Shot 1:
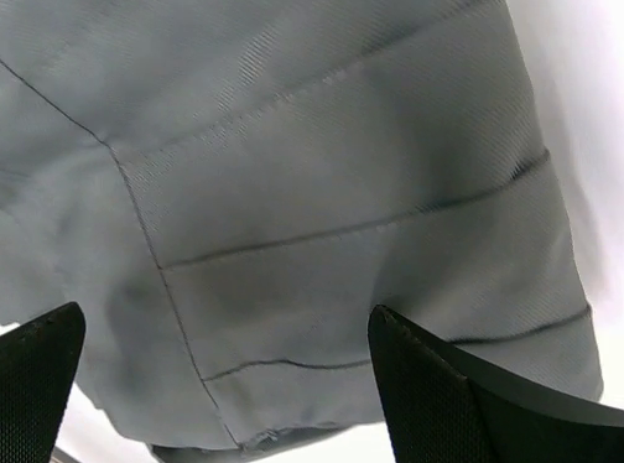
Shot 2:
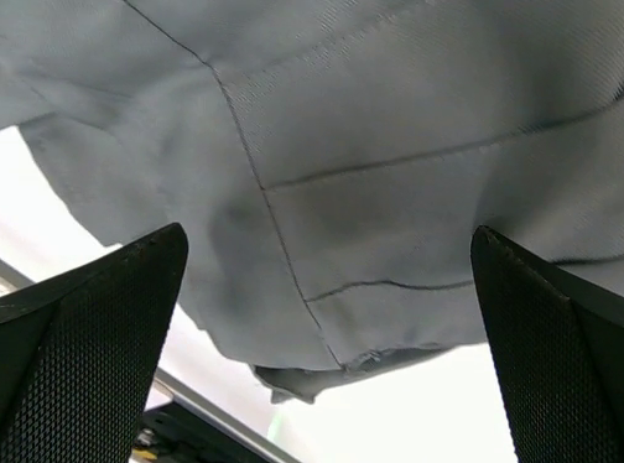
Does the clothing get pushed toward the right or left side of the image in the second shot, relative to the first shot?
right
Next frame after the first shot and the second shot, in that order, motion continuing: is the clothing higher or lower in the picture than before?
higher
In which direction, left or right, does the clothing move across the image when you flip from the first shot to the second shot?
right
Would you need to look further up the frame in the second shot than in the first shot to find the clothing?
yes
